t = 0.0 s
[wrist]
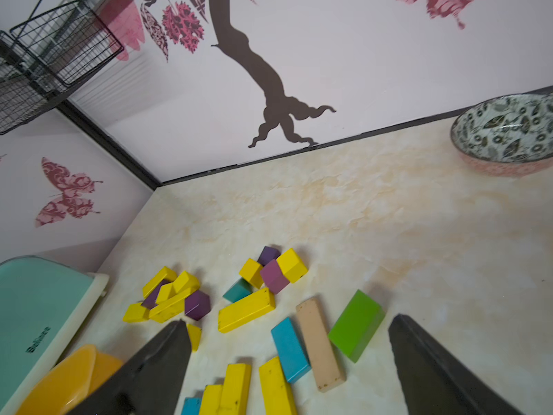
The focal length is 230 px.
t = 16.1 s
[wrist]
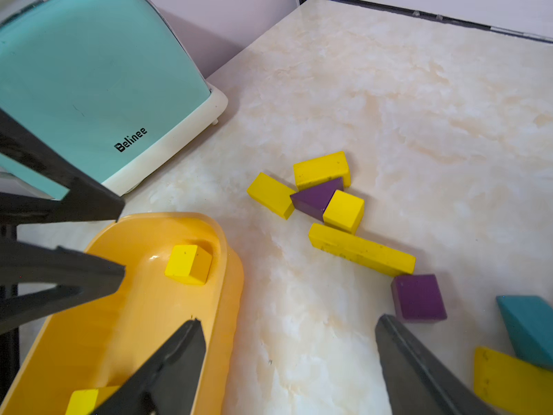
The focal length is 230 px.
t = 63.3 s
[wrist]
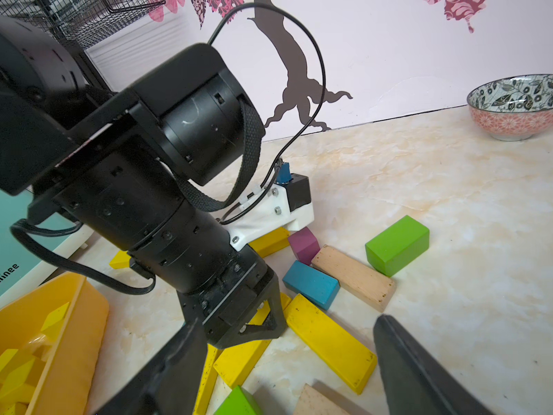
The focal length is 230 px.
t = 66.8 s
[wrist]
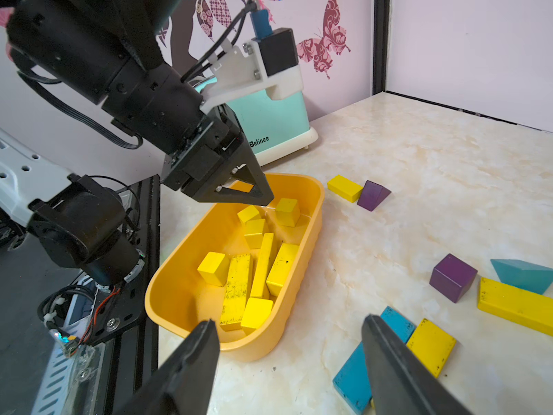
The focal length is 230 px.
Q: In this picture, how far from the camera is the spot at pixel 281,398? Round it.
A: about 0.22 m
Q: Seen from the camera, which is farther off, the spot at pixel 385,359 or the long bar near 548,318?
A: the long bar near 548,318
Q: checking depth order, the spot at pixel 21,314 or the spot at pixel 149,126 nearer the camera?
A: the spot at pixel 149,126
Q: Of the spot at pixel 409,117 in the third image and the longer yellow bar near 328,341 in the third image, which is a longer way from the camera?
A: the spot at pixel 409,117 in the third image
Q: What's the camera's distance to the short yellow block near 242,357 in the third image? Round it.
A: about 0.23 m
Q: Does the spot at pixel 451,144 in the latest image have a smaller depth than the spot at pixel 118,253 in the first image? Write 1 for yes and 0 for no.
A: 1
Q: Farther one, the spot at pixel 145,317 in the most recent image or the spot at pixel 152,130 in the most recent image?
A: the spot at pixel 145,317 in the most recent image
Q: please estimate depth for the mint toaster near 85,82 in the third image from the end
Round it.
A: about 0.27 m
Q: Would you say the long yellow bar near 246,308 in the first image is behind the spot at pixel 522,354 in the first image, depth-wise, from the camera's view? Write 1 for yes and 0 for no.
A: 1
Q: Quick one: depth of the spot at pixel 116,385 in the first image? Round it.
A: about 0.07 m
